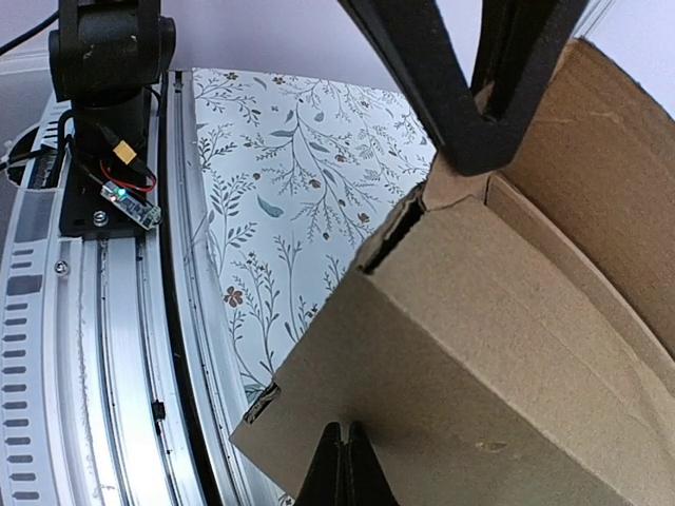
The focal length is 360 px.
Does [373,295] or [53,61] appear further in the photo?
[53,61]

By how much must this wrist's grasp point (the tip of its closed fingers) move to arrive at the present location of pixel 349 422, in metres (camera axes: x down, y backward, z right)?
(-0.007, 0.004, 0.002)

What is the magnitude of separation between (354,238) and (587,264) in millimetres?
245

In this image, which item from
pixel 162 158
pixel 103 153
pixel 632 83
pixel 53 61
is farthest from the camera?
pixel 162 158

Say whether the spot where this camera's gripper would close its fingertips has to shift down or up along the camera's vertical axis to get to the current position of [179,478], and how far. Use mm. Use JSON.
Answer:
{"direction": "down", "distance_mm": 79}

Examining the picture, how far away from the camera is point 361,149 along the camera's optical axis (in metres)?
0.404

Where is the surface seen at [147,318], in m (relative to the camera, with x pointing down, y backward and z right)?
(0.045, -0.213, -0.127)

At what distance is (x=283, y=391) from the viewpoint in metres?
0.097

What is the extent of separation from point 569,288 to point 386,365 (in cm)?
5.6

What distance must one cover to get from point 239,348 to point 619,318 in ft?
0.694

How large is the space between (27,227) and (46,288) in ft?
0.192

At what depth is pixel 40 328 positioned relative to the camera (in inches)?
6.81

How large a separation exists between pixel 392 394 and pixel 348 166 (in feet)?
1.074

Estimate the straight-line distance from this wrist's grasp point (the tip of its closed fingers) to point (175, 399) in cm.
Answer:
14.6

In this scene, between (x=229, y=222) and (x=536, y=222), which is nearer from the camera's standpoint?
(x=536, y=222)

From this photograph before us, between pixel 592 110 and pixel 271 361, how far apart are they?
222 mm

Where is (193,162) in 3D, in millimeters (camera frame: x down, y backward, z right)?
(-80, -303, -132)

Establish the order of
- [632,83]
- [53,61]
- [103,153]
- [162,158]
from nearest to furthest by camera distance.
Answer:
[632,83], [53,61], [103,153], [162,158]

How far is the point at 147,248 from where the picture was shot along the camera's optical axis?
0.786 ft

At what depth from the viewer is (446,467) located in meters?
0.076

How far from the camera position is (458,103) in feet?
0.212

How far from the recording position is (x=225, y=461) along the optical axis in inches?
7.18

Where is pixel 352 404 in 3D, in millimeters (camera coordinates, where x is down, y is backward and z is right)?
(37, -81, 3)

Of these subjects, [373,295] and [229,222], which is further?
[229,222]

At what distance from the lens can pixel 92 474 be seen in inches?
5.62

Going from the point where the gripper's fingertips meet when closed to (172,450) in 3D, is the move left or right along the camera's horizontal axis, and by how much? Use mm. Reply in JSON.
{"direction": "left", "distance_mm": 99}

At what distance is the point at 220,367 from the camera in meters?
0.216
